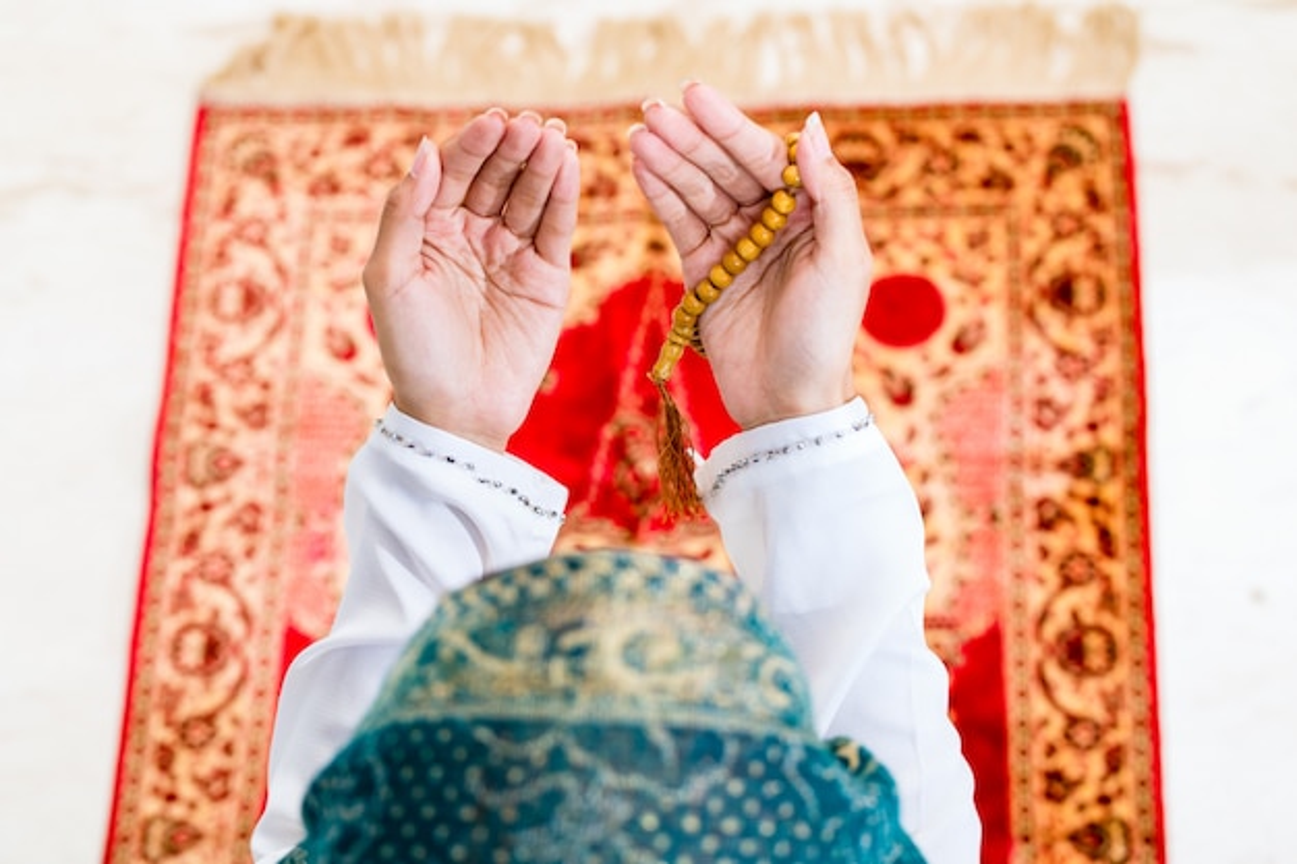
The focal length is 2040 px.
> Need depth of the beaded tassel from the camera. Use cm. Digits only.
101.2
